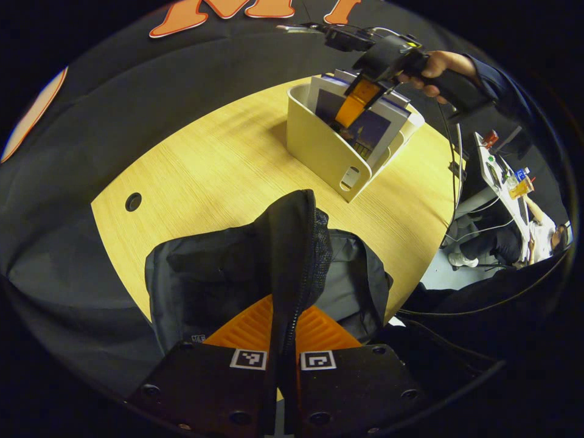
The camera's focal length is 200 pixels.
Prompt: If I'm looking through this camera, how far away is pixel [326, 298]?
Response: 0.344 metres.

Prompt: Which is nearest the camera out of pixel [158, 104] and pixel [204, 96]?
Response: Pixel [158, 104].

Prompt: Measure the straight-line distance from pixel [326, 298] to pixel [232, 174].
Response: 0.373 metres.

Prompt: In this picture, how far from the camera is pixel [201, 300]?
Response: 0.283 metres.

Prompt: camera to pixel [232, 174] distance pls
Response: 0.436 metres.

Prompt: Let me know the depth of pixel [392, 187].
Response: 0.477 metres.

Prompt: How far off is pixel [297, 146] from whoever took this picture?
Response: 0.422 metres.

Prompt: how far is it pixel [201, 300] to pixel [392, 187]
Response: 0.539 metres.

